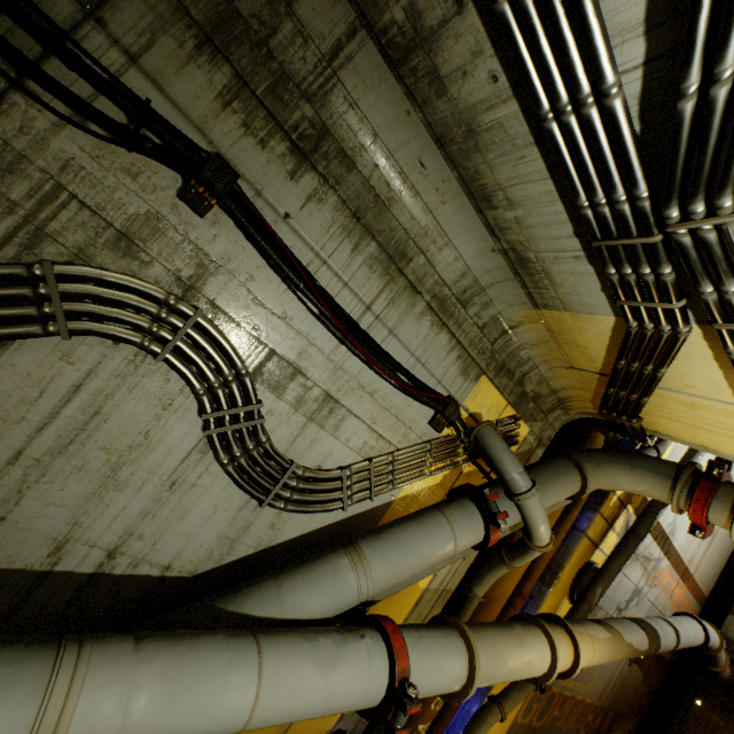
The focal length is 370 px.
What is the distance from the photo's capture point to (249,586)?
2.80 m

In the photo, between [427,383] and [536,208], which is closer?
[536,208]

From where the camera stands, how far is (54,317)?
86.8 inches

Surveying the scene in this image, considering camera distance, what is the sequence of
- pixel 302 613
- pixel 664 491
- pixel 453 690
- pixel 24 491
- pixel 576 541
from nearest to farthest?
pixel 24 491, pixel 302 613, pixel 453 690, pixel 664 491, pixel 576 541

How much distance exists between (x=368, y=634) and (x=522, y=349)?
10.8ft

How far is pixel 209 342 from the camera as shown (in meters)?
2.64

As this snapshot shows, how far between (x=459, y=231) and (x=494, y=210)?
17.1 inches

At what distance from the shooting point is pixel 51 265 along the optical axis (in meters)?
2.11

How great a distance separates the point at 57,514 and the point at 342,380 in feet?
7.31

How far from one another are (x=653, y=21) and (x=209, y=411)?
125 inches

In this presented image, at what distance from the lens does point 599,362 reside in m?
3.87

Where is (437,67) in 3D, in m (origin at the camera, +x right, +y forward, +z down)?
(0.44, 2.28, -1.86)

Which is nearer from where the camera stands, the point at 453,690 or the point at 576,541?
the point at 453,690

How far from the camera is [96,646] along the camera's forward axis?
187 centimetres

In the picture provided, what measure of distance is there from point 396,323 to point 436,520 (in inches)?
75.2

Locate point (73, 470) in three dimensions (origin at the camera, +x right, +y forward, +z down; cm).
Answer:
(-197, 247, 70)

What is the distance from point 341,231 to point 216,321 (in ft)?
4.05

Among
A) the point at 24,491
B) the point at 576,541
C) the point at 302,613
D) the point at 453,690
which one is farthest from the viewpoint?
the point at 576,541

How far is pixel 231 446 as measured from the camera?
113 inches

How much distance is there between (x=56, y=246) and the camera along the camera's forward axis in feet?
7.14

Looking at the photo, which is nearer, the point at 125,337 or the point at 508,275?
the point at 125,337

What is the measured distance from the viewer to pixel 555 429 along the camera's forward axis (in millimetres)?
5199

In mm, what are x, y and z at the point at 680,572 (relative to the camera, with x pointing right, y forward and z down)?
(8160, 9547, 5355)
